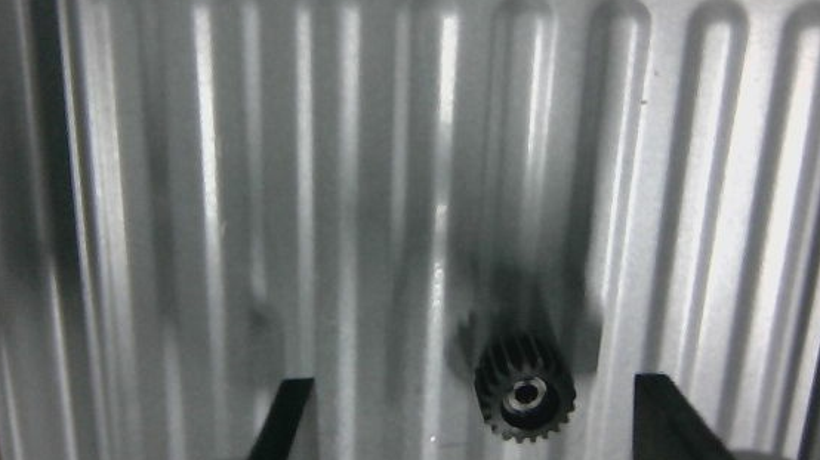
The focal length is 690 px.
Up/down (gripper camera) from the gripper's centerline to the ribbed metal tray at pixel (324, 107) ... Up
lateral correction for the ribbed metal tray at pixel (324, 107) ... Left
lateral correction for the small black toothed bearing gear at pixel (526, 391) ... Right
